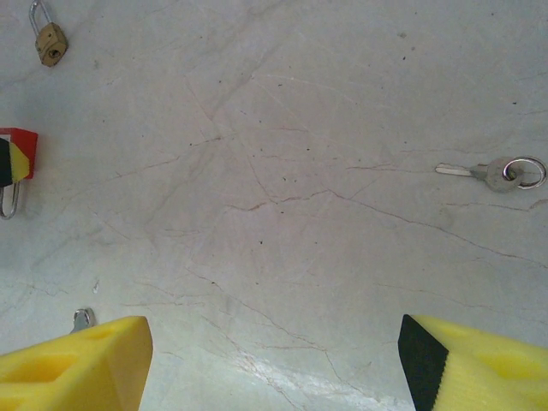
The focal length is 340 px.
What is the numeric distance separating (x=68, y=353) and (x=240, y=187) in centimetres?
14.9

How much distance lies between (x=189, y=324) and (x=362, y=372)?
0.11 meters

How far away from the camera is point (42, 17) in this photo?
32.9cm

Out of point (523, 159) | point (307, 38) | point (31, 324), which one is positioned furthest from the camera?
point (31, 324)

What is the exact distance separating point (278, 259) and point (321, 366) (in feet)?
0.20

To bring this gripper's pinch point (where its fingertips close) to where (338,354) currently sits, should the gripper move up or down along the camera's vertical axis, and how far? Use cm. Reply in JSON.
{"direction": "down", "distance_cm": 4.3}

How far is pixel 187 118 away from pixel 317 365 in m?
0.18

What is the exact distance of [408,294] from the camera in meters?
0.16

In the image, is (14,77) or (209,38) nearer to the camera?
(209,38)

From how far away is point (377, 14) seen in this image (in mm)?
178

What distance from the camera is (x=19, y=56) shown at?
0.34 m

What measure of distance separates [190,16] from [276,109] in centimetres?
10.5

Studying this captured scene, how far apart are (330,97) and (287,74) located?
0.108 feet

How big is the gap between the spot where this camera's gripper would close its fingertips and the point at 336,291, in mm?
94

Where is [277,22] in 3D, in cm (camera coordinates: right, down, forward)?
(0.5, -11.4, 20.6)

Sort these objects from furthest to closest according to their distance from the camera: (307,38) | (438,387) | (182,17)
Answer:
1. (182,17)
2. (307,38)
3. (438,387)

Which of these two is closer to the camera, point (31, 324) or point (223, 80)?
point (223, 80)

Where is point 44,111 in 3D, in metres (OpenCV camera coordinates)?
(-0.216, -0.091, 0.318)

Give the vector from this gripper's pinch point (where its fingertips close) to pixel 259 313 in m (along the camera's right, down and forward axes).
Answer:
(-0.008, 0.029, 0.107)

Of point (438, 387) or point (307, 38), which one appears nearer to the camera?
point (438, 387)

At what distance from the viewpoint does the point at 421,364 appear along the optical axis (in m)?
0.08

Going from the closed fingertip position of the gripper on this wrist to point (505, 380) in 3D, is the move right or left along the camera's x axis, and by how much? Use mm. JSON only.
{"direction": "right", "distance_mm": 40}

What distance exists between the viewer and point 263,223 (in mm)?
202

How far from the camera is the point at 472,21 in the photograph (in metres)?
0.16

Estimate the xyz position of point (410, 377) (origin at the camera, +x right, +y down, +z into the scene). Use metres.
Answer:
(0.037, 0.045, 0.088)

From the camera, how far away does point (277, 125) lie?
0.20 meters

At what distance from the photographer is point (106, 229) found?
267mm
